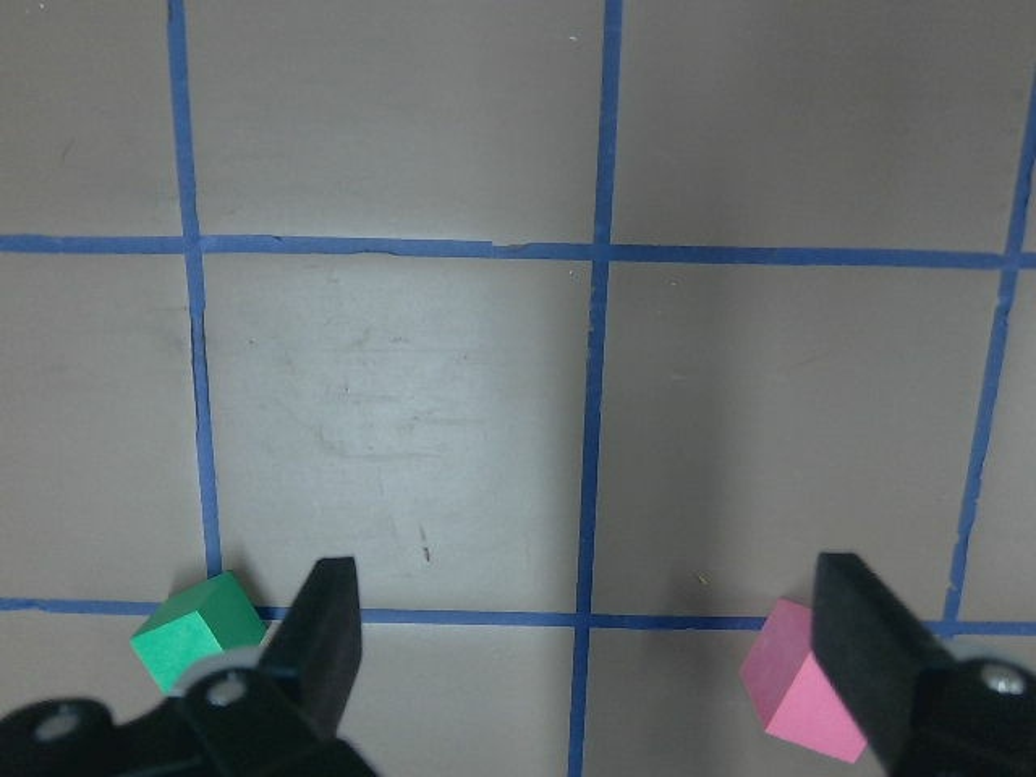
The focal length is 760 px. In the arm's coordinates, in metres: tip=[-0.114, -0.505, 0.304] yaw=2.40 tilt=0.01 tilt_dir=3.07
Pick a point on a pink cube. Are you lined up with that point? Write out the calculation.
Pink cube: pixel (792, 688)
Spot straight below the gripper: (556, 351)
Offset right in the image ≈ 0.133 m
Offset up in the image ≈ -0.191 m
Image right, in the arm's axes = (cos(yaw), sin(yaw)) = (cos(2.40), sin(2.40)) = (-0.737, 0.675)
Image up, in the arm's axes = (-sin(yaw), cos(yaw)) = (-0.675, -0.737)
Move = offset right * image right + offset up * image up = 0.133 * (-0.737, 0.675) + (-0.191) * (-0.675, -0.737) = (0.031, 0.231) m
Goal = tip + move = (-0.114, -0.505) + (0.031, 0.231) = (-0.083, -0.274) m
Distance to move = sqrt(0.031^2 + 0.231^2) = 0.233 m
Lined up (within 0.02 m)? 0.233 >= 0.02, so no
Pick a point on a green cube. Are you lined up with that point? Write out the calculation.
Green cube: pixel (198, 630)
Spot straight below the gripper: (556, 351)
Offset right in the image ≈ -0.214 m
Offset up in the image ≈ -0.157 m
Image right, in the arm's axes = (cos(yaw), sin(yaw)) = (cos(2.40), sin(2.40)) = (-0.737, 0.675)
Image up, in the arm's axes = (-sin(yaw), cos(yaw)) = (-0.675, -0.737)
Move = offset right * image right + offset up * image up = -0.214 * (-0.737, 0.675) + (-0.157) * (-0.675, -0.737) = (0.264, -0.029) m
Goal = tip + move = (-0.114, -0.505) + (0.264, -0.029) = (0.150, -0.534) m
Distance to move = sqrt(0.264^2 + (-0.029)^2) = 0.266 m
Lined up (within 0.02 m)? 0.266 >= 0.02, so no
